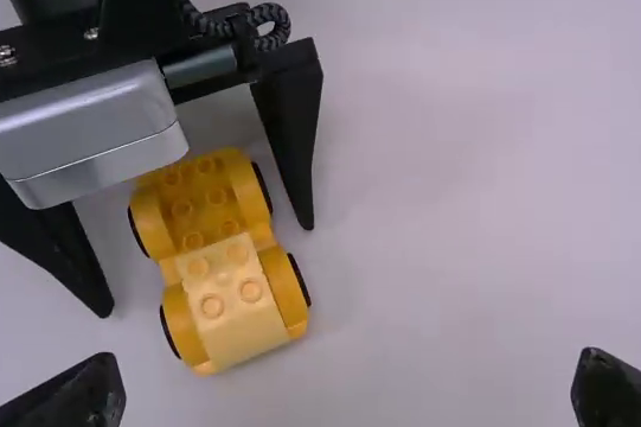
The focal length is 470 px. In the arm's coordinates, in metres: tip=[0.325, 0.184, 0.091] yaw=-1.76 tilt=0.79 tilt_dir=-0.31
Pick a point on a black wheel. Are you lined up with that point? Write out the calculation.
Black wheel: pixel (301, 281)
Spot straight below the gripper: (318, 371)
Offset right in the picture ≈ -0.009 m
Offset up in the picture ≈ 0.039 m
Picture right, in the arm's axes = (cos(yaw), sin(yaw)) = (cos(-1.76), sin(-1.76)) = (-0.188, -0.982)
Picture up, in the arm's axes = (-sin(yaw), cos(yaw)) = (0.982, -0.188)
Move = offset right × picture right + offset up × picture up = -0.009 × (-0.188, -0.982) + 0.039 × (0.982, -0.188) = (0.040, 0.002) m
Goal = tip + move = (0.325, 0.184) + (0.040, 0.002) = (0.365, 0.186) m
Distance to move = √(0.040² + 0.002²) = 0.040 m
Lined up (within 0.02 m)? 0.040 ≥ 0.02, so no
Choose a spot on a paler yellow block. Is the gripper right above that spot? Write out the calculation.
Paler yellow block: pixel (235, 295)
Spot straight below the gripper: (318, 371)
Offset right in the picture ≈ -0.035 m
Offset up in the picture ≈ 0.029 m
Picture right, in the arm's axes = (cos(yaw), sin(yaw)) = (cos(-1.76), sin(-1.76)) = (-0.188, -0.982)
Picture up, in the arm's axes = (-sin(yaw), cos(yaw)) = (0.982, -0.188)
Move = offset right × picture right + offset up × picture up = -0.035 × (-0.188, -0.982) + 0.029 × (0.982, -0.188) = (0.035, 0.029) m
Goal = tip + move = (0.325, 0.184) + (0.035, 0.029) = (0.360, 0.213) m
Distance to move = √(0.035² + 0.029²) = 0.045 m
Lined up (within 0.02 m)? 0.045 ≥ 0.02, so no
